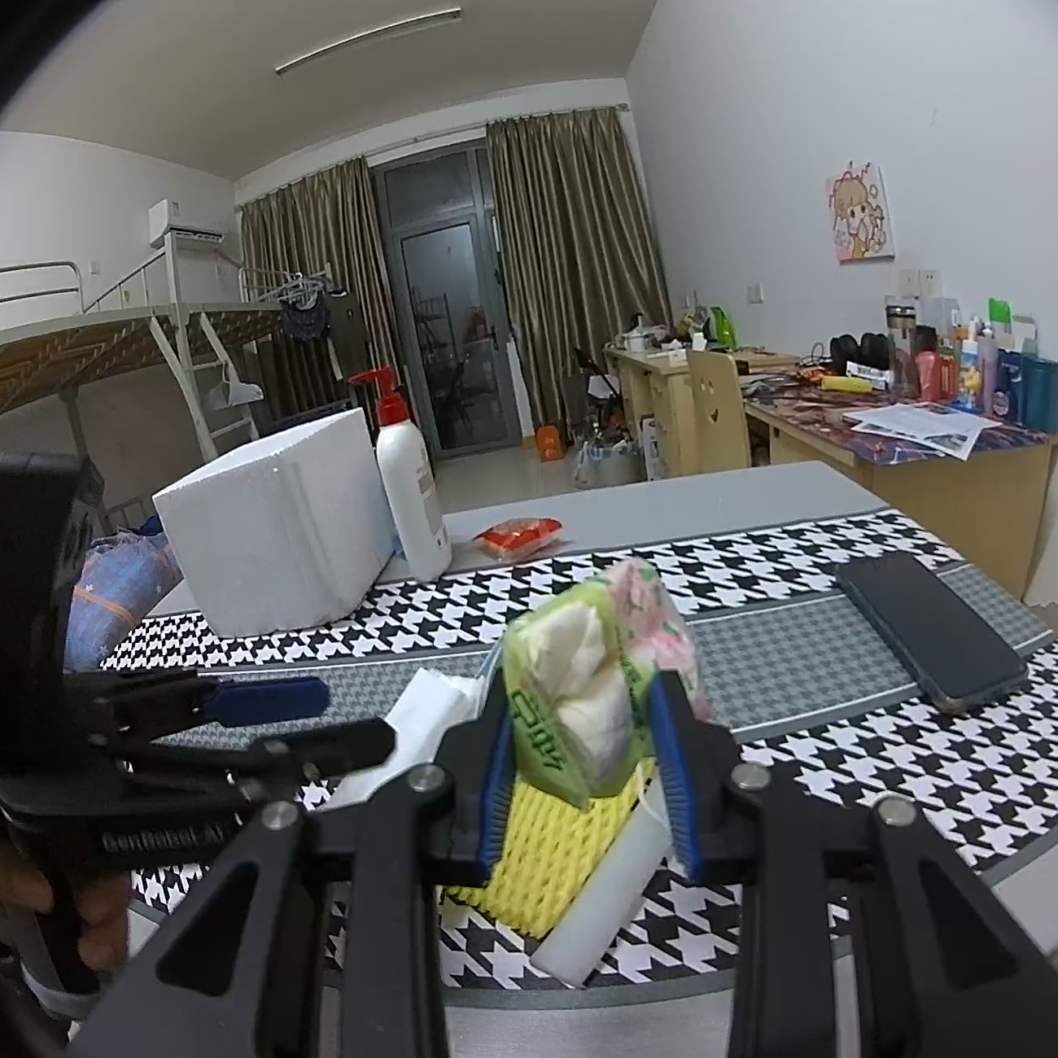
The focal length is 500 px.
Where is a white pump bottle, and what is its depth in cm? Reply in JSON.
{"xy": [411, 496], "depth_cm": 41.2}
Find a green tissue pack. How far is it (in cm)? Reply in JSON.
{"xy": [593, 684], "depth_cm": 11.0}
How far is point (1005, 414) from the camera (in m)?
0.707
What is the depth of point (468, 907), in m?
0.169
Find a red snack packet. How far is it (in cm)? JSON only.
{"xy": [521, 536], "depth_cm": 44.9}
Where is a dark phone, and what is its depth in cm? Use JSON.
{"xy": [931, 631], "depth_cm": 25.7}
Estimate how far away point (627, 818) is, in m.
0.194
